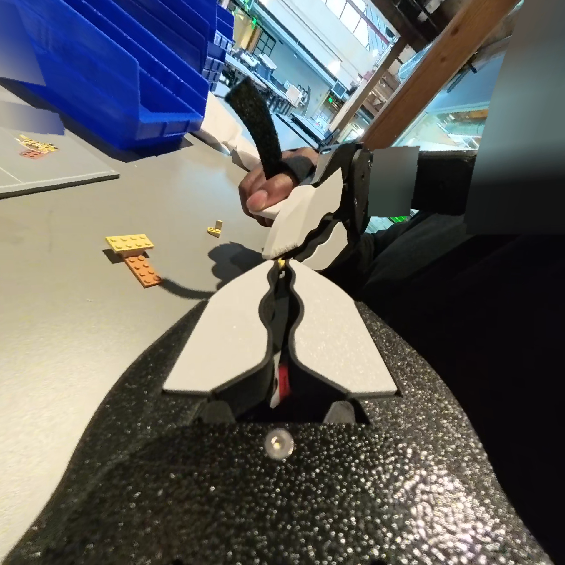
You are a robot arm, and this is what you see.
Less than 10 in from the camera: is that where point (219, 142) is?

no

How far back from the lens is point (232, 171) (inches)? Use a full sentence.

In camera coordinates, point (232, 171) has a depth of 19.5 in.

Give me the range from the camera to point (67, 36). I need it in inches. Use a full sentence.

The distance between the lens and point (67, 36) is 9.3 in.

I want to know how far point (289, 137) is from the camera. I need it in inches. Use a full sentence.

The z-distance from the camera to point (289, 137) is 70.0 in.

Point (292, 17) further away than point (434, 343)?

yes

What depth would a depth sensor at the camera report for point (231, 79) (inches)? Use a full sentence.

In this image, the depth of point (231, 79) is roughly 168.4 in.

